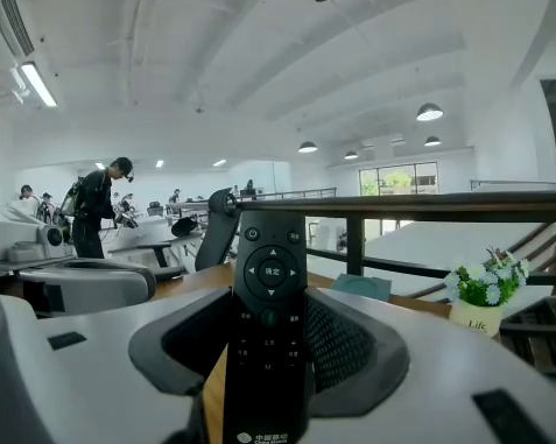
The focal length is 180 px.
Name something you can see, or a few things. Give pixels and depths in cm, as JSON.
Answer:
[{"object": "black remote control", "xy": [269, 336], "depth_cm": 9.7}]

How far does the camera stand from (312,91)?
349.8 centimetres

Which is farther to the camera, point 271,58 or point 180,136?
point 180,136

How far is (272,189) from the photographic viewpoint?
18.012 ft

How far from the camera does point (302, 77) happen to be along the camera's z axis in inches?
119.08

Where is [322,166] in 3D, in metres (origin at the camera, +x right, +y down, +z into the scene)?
(1.511, -1.866, 5.701)

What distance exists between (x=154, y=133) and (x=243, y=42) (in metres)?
2.962

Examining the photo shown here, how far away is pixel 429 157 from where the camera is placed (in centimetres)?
427.5

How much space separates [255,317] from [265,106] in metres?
4.907

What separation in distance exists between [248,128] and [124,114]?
3238 millimetres

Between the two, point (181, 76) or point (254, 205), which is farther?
point (181, 76)

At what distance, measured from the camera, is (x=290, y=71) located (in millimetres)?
2841

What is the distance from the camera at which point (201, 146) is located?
408.6 centimetres

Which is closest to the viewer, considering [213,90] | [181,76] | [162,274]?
[162,274]

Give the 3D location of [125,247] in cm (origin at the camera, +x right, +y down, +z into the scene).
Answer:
(-116.0, 22.6, 109.1)

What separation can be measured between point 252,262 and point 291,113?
5161mm

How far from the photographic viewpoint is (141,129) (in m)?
3.215

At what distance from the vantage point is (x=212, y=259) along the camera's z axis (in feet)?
3.140
